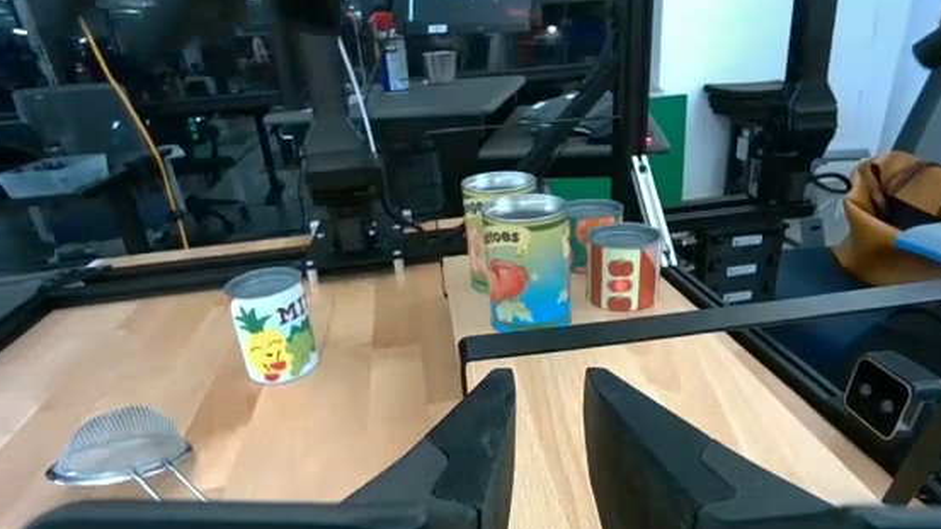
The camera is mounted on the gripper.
Question: Which appears later when sweeping across the photo from left to right, the pineapple can at column 269, row 305 or the green can at column 526, row 227?
Answer: the green can

Question: With a barrier placed midway between the green can at column 526, row 227 and the pineapple can at column 269, row 305, which side of it in the image, right or left, would the arm reach to grab the pineapple can at column 269, row 305?
Answer: left

